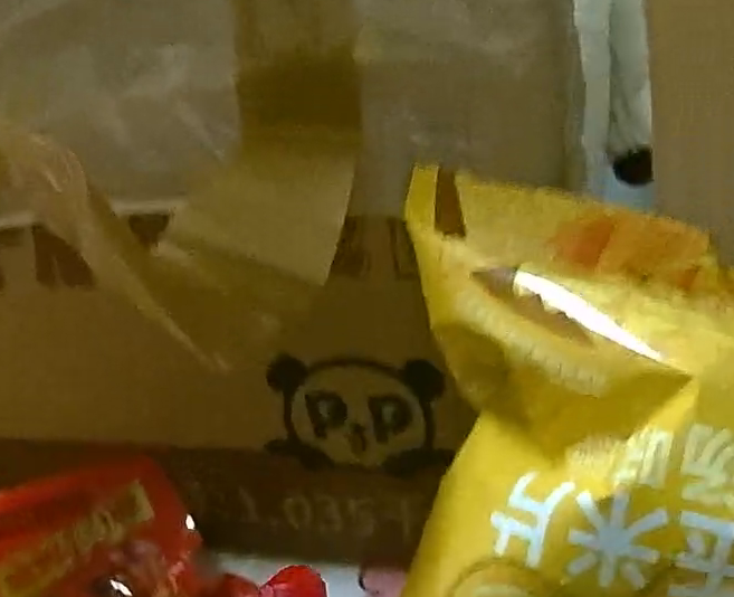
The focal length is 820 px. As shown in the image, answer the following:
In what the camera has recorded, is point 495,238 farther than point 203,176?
No

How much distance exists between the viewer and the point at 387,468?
21.8 centimetres

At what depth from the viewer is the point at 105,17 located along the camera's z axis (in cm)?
19.3

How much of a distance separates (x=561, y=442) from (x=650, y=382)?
20 mm

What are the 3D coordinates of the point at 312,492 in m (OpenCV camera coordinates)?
(-0.015, 0.054, 0.228)

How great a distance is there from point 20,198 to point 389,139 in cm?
10.2

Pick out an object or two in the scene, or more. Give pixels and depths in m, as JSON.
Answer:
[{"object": "yellow chip bag", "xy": [646, 511], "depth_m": 0.130}]

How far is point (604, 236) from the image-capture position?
0.515 feet

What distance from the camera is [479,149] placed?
7.27 inches

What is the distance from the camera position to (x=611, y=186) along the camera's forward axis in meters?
0.801

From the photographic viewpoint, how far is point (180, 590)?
0.207 metres

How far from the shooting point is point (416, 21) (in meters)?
0.178

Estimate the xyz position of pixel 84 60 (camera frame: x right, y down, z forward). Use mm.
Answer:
(-68, -63, 198)

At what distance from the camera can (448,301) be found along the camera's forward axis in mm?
154

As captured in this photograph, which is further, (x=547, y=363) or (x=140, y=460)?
(x=140, y=460)

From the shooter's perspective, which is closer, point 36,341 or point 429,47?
point 429,47

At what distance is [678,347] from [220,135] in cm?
11.6

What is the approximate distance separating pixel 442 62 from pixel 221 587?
149 millimetres
